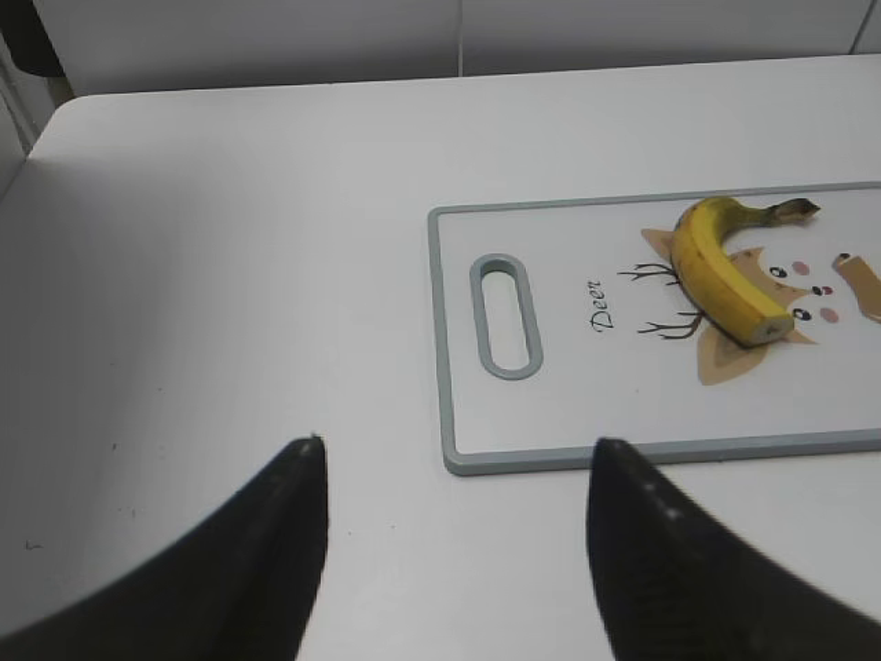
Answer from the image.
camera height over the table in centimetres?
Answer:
35.1
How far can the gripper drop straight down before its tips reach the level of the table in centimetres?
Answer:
24.0
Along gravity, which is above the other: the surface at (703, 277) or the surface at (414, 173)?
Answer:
surface at (703, 277)
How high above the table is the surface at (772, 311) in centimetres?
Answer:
3.3
